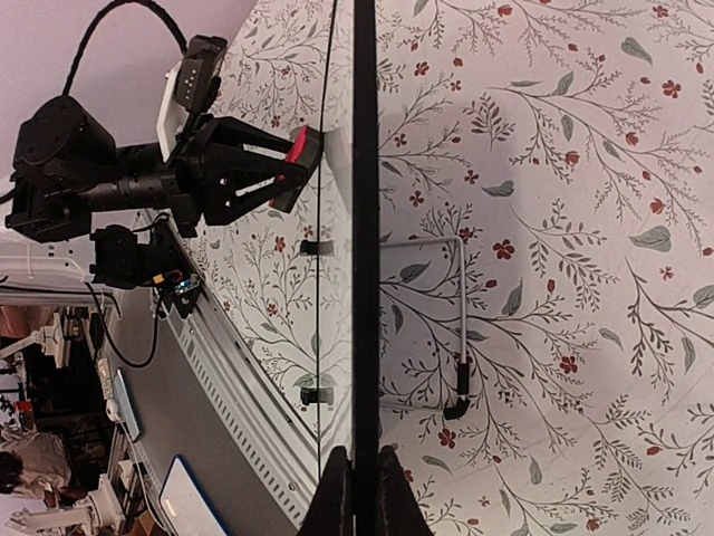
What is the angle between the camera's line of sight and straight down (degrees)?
35
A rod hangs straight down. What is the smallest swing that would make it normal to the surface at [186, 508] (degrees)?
1
